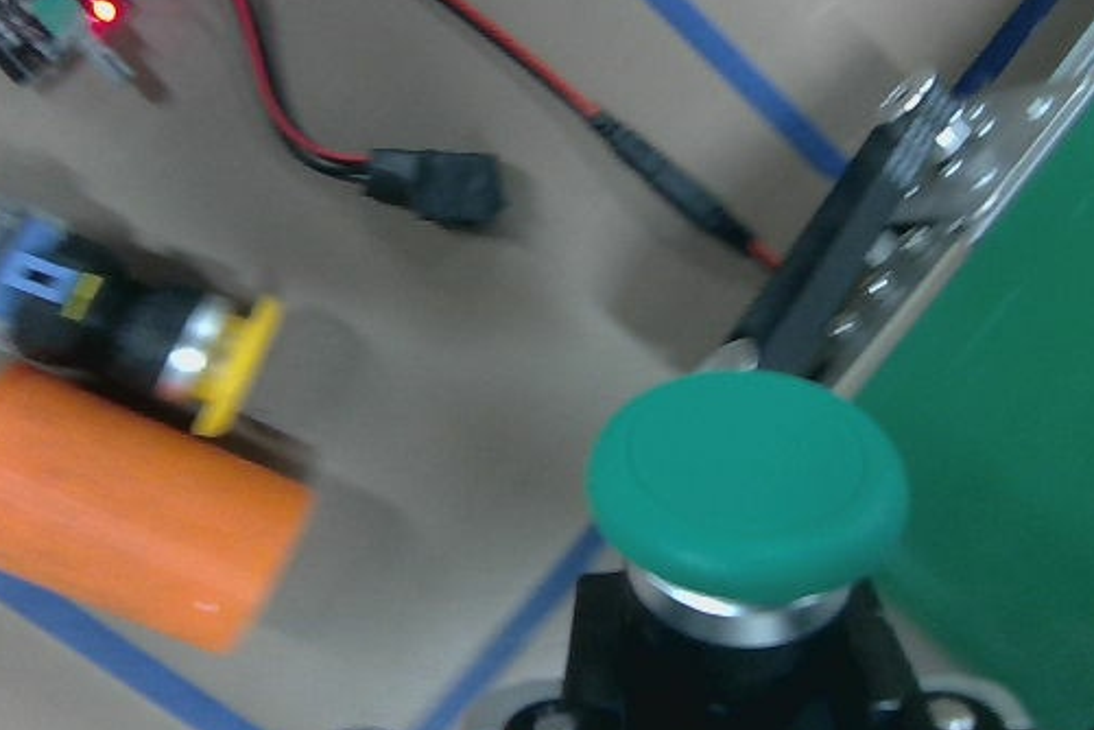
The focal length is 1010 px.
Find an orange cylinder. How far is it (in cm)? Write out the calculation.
Position in the image: (75, 495)
Opposite edges: (73, 597), (150, 421)
Span in pixels = √((150 - 73)² + (597 - 421)²) = 192 px
Actual span ≈ 4.5 cm
Distance = focal length · actual span / span in pixels = 1010 · 4.5 / 192 = 23.7 cm
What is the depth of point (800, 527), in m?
0.122
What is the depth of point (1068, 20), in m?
0.303
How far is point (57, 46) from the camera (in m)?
0.263
